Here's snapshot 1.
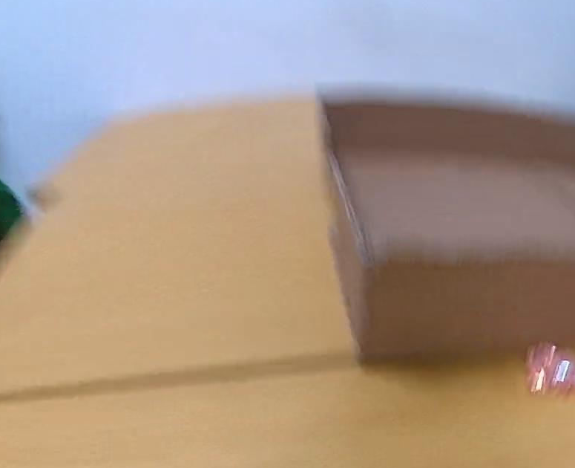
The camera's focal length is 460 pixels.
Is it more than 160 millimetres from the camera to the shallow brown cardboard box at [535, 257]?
Yes

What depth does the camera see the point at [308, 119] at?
731 millimetres

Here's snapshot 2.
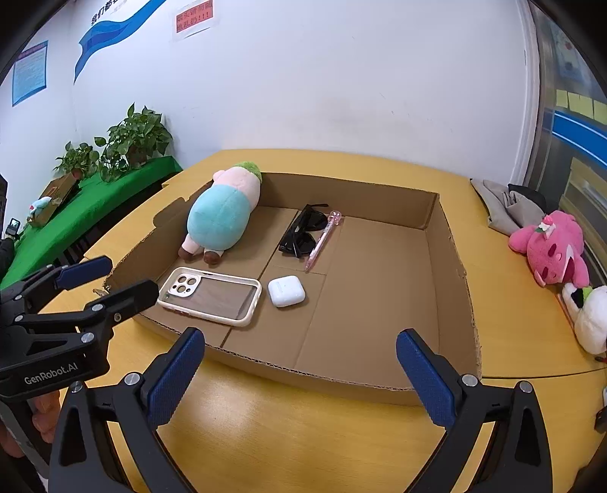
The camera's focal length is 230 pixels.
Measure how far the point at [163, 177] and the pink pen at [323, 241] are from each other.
1076 millimetres

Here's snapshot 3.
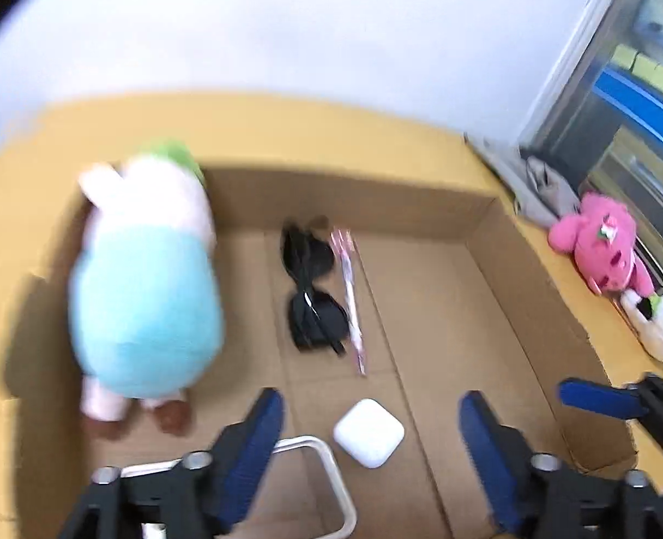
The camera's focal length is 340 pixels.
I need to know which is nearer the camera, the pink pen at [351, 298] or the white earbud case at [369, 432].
The white earbud case

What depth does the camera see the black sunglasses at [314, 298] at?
289 millimetres

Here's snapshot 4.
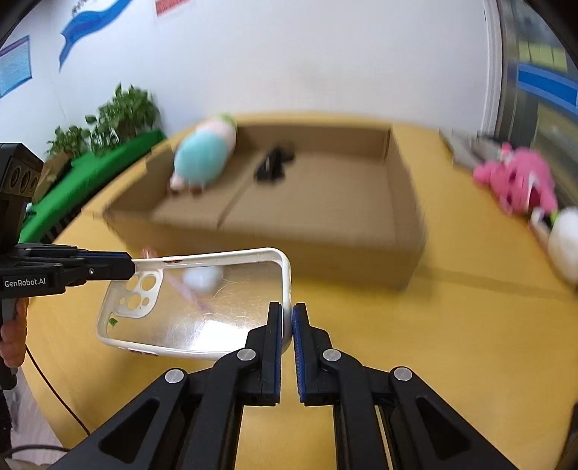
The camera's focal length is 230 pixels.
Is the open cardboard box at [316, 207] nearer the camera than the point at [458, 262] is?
No

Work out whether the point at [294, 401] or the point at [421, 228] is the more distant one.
The point at [421, 228]

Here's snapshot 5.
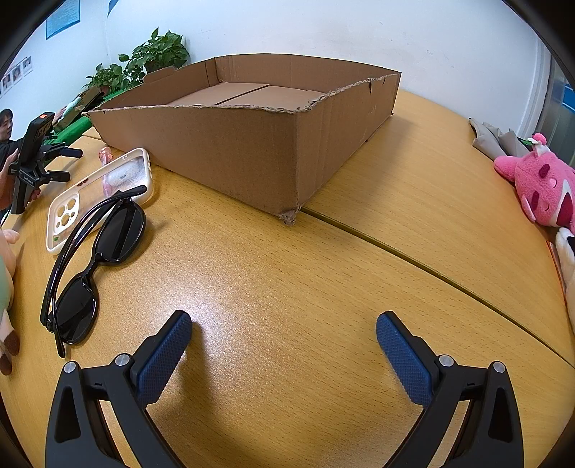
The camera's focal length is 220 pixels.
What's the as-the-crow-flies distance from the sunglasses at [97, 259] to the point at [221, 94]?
373 millimetres

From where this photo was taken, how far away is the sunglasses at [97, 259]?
121 millimetres

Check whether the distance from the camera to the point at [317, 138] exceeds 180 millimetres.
No

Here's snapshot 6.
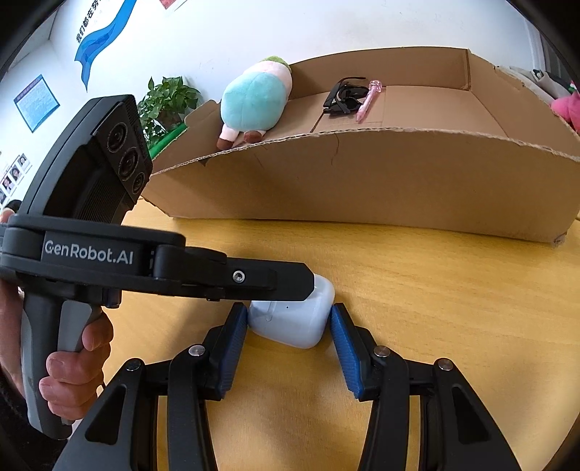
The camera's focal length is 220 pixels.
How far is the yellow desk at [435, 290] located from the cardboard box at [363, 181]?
72 millimetres

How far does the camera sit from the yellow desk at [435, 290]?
102 millimetres

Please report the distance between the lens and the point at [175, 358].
69 millimetres

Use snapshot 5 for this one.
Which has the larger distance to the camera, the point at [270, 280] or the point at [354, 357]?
The point at [270, 280]

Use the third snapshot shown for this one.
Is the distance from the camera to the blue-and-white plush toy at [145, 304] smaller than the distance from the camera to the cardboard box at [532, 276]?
Yes

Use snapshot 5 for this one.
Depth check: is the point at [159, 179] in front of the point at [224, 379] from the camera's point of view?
No

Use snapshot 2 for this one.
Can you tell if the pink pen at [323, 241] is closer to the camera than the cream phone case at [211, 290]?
No

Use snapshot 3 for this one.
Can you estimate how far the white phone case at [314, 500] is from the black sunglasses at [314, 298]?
164 millimetres

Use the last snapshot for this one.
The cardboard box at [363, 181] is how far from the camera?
100 millimetres

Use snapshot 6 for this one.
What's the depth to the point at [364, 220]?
137 millimetres

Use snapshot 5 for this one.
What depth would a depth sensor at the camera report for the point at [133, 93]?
279 millimetres

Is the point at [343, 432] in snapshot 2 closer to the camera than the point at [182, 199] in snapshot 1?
Yes

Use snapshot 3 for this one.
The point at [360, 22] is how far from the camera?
577 millimetres

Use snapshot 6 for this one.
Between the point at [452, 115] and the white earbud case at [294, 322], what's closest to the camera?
The white earbud case at [294, 322]

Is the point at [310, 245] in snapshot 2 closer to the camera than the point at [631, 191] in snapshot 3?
Yes

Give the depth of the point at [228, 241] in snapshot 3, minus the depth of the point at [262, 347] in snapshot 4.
243 millimetres

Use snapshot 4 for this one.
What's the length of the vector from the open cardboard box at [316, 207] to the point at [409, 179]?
146 millimetres

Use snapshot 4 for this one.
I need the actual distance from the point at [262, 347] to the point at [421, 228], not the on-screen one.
177 millimetres

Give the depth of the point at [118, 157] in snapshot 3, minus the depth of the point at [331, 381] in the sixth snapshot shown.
305 millimetres

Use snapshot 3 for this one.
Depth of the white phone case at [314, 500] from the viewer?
185 millimetres

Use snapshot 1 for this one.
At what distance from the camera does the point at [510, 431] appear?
203 millimetres

